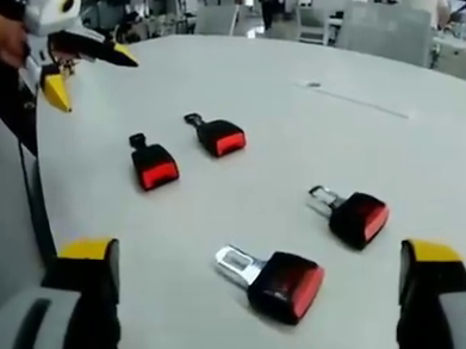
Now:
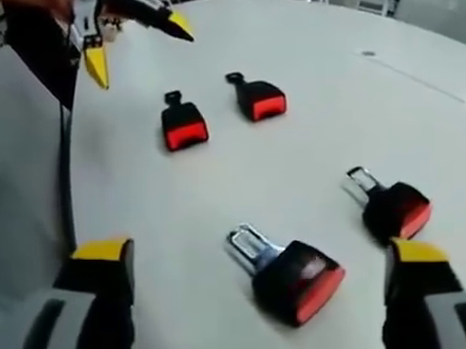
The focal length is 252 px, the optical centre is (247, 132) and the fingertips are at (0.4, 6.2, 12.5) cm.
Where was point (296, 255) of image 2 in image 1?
[281, 263]
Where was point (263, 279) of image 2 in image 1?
[256, 288]
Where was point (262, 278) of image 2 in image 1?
[255, 287]
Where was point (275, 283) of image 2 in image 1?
[268, 289]
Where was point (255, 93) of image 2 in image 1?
[216, 131]
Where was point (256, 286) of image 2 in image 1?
[251, 295]
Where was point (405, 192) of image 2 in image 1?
[363, 200]
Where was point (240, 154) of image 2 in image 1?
[210, 187]
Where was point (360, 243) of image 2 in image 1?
[331, 246]
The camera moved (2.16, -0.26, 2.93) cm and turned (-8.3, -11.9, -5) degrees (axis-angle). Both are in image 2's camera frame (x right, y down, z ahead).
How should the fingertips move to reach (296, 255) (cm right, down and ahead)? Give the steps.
In image 1: (281, 263)
Lens distortion: too large to triangulate
Estimated depth ≈ 14.5 cm
Right of the camera ≈ 3.1 cm
Down from the camera ≈ 7.8 cm
From the fingertips = (right, down, depth) − fingertips = (3.1, 7.8, 14.5) − (0.4, 6.2, 12.5) = (2.7, 1.6, 2.0) cm
Between the fingers? no
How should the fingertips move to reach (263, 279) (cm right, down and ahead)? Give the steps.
In image 1: (256, 288)
Lens distortion: too large to triangulate
Estimated depth ≈ 13.9 cm
Right of the camera ≈ 1.1 cm
Down from the camera ≈ 9.2 cm
From the fingertips = (right, down, depth) − fingertips = (1.1, 9.2, 13.9) − (0.4, 6.2, 12.5) = (0.7, 3.0, 1.4) cm
Between the fingers? no
